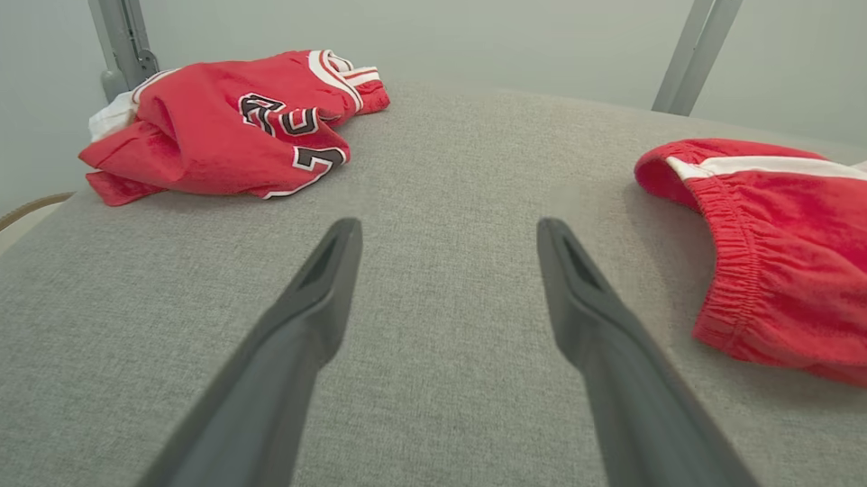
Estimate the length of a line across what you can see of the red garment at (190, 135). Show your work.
True size ≈ 21.5 cm
Opposite edges: (84, 149), (370, 113)
Size in pixels = √((370 − 84)² + (149 − 113)²) = 288 px
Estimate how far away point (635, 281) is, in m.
0.259
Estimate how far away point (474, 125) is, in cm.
40.3
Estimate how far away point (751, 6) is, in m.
0.698
